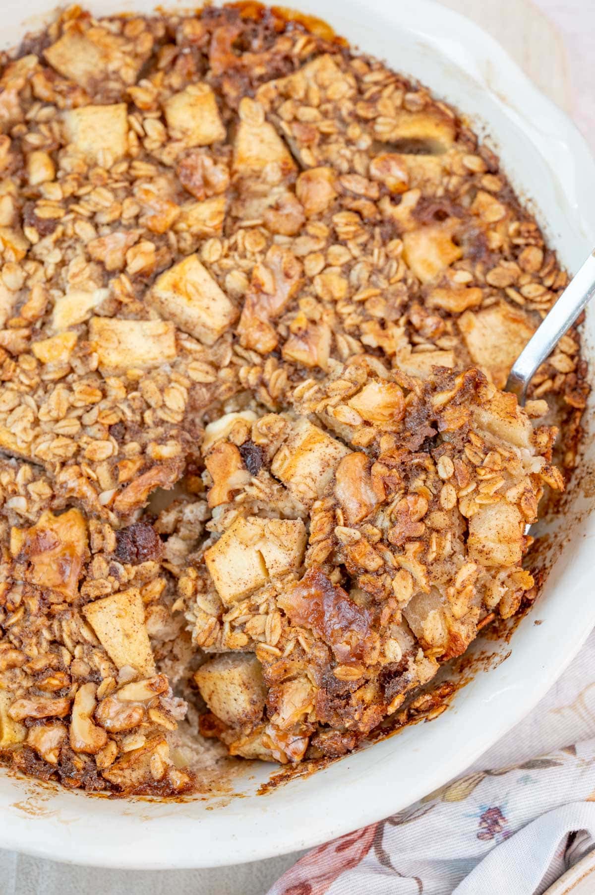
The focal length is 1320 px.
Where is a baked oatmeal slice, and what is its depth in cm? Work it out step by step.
Pixel: (362, 551)
Edges: (223, 737), (491, 387)
Size in pixels = √((491 − 223)² + (737 − 387)²) = 441 px
Physical size ≈ 11.8 cm
Depth = focal length × physical size / size in pixels = 1320 × 11.8 / 441 = 35.3 cm
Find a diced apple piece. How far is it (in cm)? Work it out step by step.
Pixel: (254, 554)
Edges: (211, 577), (304, 527)
Size in pixels = √((304 − 211)² + (577 − 527)²) = 106 px
Physical size ≈ 2.9 cm
Depth = focal length × physical size / size in pixels = 1320 × 2.9 / 106 = 36.1 cm
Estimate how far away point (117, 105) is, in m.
0.40
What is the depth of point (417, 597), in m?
0.35
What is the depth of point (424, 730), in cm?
35.5
